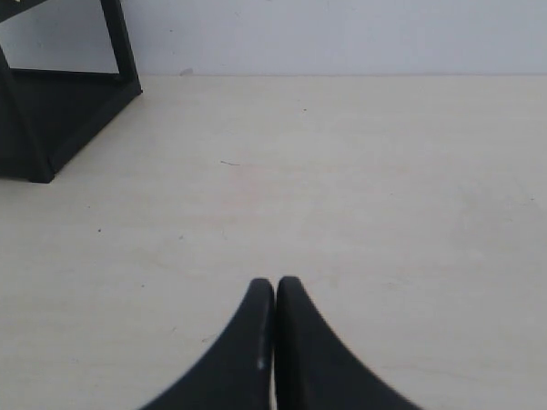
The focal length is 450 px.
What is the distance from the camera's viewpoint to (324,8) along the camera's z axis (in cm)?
60.3

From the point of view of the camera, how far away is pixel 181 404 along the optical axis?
0.065 meters

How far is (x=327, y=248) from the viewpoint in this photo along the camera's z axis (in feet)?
1.228

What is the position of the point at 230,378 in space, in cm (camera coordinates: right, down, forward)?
(-0.7, 2.7, 7.2)

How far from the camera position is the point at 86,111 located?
57.4 cm

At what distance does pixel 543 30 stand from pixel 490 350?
0.482 m

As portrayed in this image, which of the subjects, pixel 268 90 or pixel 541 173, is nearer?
pixel 541 173

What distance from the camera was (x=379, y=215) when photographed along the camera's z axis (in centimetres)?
40.5

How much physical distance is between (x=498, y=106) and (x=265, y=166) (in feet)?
1.017

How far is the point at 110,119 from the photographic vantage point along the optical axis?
581 mm

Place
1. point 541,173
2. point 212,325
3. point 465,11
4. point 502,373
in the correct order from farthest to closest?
point 465,11 > point 541,173 > point 212,325 > point 502,373

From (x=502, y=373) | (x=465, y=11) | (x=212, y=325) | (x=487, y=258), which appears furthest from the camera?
(x=465, y=11)

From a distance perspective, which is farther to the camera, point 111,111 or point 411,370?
point 111,111

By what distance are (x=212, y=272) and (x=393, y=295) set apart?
14.0 cm

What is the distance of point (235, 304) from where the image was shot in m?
0.333

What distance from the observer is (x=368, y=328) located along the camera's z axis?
1.017ft

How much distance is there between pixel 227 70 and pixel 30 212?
0.363 m

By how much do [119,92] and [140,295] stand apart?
1.161 ft

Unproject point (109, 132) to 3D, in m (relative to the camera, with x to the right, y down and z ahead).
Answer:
(-0.204, -0.091, 0.561)

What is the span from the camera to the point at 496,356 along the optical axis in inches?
11.35

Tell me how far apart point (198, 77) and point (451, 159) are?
0.399 m

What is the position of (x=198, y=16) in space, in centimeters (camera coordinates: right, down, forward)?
(-10.6, -26.8, 63.6)

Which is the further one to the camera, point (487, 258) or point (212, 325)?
point (487, 258)
